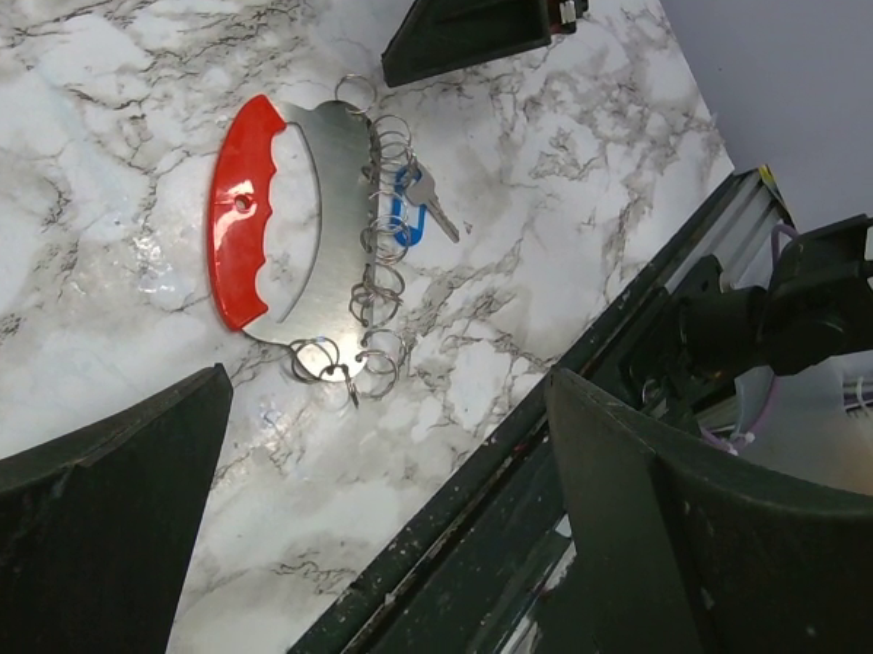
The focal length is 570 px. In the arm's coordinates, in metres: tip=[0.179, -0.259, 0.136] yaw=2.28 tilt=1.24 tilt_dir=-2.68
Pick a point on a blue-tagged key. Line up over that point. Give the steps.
Blue-tagged key: pixel (413, 206)
Going straight down, the gripper lands at: (225, 419)
Offset right in the picture ≈ 0.095 m
Offset up in the picture ≈ 0.126 m
Picture right, in the arm's axes = (cos(yaw), sin(yaw)) = (cos(2.28), sin(2.28)) = (-0.651, 0.759)
Picture up, in the arm's axes = (-sin(yaw), cos(yaw)) = (-0.759, -0.651)
Move = offset right * picture right + offset up * picture up = 0.095 * (-0.651, 0.759) + 0.126 * (-0.759, -0.651) = (-0.157, -0.010) m
Target = tip + move = (0.179, -0.259) + (-0.157, -0.010) = (0.022, -0.269) m
Distance to move = sqrt((-0.157)^2 + (-0.010)^2) = 0.157 m
Already lined up (within 0.02 m)? 0.157 >= 0.02, so no
